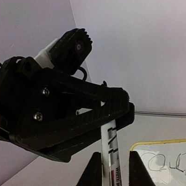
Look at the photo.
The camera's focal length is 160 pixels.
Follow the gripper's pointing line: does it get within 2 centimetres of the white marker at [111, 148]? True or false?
true
